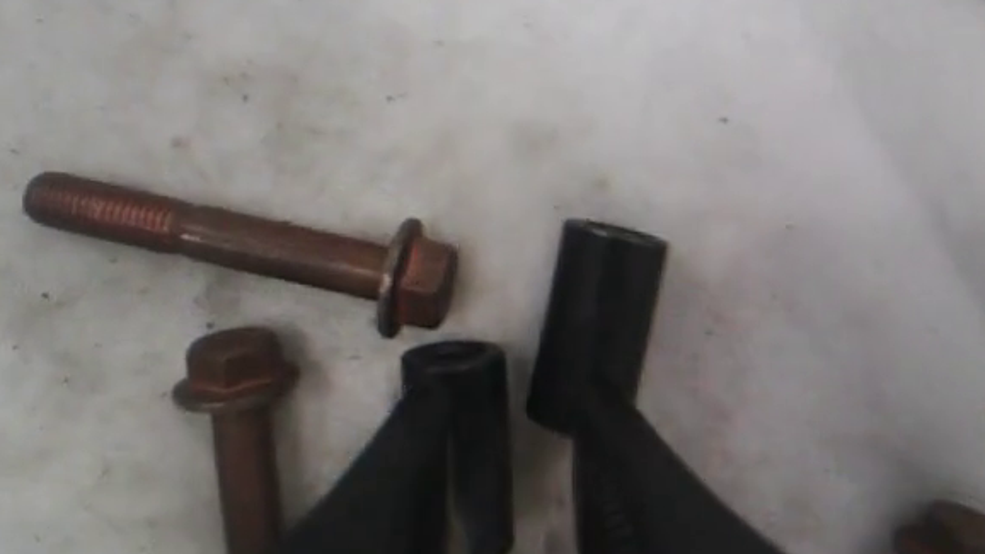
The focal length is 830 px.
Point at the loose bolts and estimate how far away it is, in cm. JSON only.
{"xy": [242, 241], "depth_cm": 14.1}
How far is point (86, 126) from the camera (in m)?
0.15
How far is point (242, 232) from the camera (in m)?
0.14
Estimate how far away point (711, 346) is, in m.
0.15
